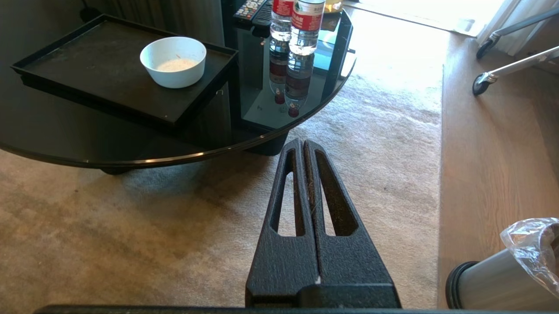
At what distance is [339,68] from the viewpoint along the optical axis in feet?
2.070

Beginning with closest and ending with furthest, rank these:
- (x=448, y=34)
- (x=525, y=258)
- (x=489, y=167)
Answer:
1. (x=525, y=258)
2. (x=489, y=167)
3. (x=448, y=34)

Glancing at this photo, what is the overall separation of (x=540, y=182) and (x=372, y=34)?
110.1cm

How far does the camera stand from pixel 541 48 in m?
1.550

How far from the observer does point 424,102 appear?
50.87 inches

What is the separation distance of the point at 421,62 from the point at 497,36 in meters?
0.421

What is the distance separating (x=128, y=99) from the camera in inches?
20.01

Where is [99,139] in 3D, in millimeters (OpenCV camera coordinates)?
(-289, -28, 453)

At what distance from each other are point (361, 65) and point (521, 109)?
30.86 inches

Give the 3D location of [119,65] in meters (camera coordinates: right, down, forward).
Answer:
(-0.325, -0.186, 0.573)

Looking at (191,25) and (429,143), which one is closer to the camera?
(191,25)

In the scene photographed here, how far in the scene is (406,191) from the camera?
38.34 inches

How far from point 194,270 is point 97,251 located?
277mm

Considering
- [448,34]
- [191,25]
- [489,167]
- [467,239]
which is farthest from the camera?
[448,34]

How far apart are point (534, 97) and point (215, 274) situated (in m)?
1.700

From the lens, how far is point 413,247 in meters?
0.847

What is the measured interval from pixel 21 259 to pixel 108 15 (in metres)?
0.679

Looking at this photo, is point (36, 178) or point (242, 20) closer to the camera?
point (242, 20)

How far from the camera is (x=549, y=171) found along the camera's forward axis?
3.594 ft

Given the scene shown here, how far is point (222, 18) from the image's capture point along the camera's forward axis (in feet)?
2.422

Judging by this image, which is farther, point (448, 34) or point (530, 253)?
point (448, 34)

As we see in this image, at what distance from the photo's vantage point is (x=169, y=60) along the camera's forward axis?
0.585m

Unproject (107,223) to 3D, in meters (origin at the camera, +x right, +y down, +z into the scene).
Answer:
(-0.506, 0.195, 0.825)
